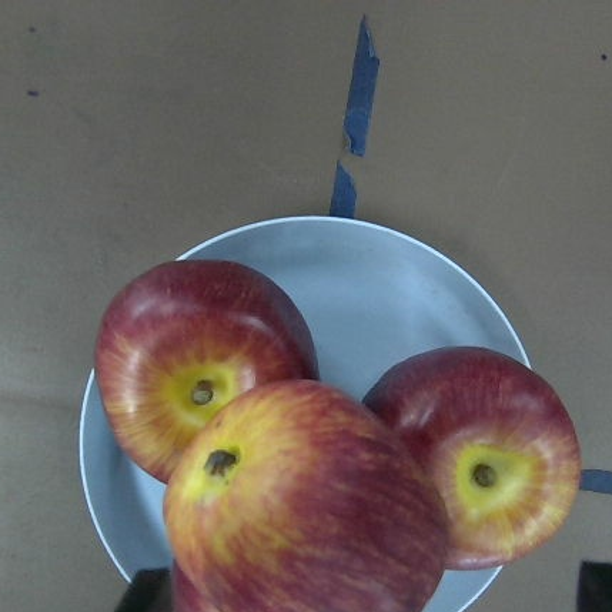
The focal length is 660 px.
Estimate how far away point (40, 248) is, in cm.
26.6
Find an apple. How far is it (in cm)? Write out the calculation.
Position in the image: (480, 420)
Edges: (436, 350), (535, 546)
Size in pixels = √((535 - 436)² + (546 - 350)²) = 220 px
Physical size ≈ 7.2 cm
Depth = focal length · physical size / size in pixels = 660 · 7.2 / 220 = 21.6 cm
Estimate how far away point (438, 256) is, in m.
0.252
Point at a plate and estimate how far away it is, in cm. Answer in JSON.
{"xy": [378, 296], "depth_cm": 26.8}
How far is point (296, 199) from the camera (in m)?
0.267
